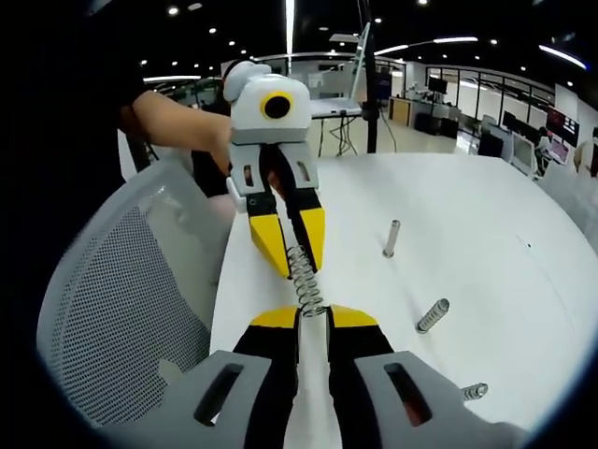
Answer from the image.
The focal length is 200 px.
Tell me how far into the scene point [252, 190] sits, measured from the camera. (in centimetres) About 15.6 centimetres from the camera.
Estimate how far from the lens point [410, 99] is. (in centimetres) 374.9 centimetres.
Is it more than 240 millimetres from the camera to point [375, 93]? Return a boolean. True
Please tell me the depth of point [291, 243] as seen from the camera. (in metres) 0.298 metres from the camera.
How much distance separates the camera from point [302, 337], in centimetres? Somewhere near 18.3 centimetres.
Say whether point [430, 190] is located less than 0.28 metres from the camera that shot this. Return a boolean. False
